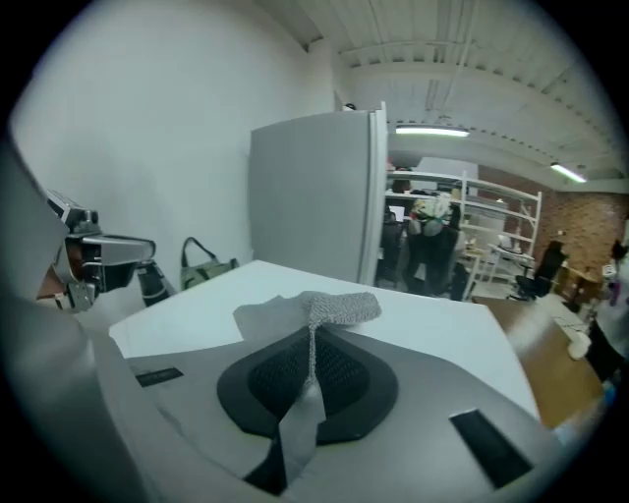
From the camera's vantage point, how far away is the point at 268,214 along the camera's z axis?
0.681 meters

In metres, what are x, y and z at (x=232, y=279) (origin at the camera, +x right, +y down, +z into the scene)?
(-0.153, 0.056, 0.260)

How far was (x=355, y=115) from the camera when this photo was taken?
0.451m

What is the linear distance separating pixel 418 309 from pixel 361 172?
506 mm

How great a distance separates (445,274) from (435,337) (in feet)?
5.191

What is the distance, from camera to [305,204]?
0.614m

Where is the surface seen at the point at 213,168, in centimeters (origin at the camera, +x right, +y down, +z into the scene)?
(-47.4, -39.1, 58.2)

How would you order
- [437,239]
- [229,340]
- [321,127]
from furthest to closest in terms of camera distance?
[437,239], [321,127], [229,340]

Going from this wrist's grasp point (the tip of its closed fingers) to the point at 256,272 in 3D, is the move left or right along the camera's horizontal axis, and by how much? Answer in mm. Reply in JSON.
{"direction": "left", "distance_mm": 109}

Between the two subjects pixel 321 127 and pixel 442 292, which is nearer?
pixel 321 127

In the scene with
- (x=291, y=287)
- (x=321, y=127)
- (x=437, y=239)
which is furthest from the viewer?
(x=437, y=239)

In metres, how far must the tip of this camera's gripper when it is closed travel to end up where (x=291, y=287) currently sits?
0.137

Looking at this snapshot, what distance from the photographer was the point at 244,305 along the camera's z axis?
0.185 meters

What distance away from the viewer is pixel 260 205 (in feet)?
2.241

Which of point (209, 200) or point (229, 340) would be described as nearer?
point (229, 340)

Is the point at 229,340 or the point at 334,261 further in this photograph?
the point at 334,261

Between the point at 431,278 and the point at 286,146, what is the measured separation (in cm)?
166.5

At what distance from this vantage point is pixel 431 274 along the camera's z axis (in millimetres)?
1262

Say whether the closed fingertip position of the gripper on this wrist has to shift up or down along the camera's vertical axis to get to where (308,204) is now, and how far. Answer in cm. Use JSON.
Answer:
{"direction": "up", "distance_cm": 24.4}

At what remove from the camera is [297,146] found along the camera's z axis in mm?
555

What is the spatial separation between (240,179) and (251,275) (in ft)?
2.242

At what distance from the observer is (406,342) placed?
0.128 m

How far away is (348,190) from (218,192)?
0.610 m

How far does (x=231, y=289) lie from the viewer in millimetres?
227

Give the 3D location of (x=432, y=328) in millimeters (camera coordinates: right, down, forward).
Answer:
(145, 95, 138)

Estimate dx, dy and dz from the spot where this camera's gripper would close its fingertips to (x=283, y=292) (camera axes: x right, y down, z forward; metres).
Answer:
(-0.039, 0.013, 0.120)

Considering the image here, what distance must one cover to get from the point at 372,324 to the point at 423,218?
1343 millimetres
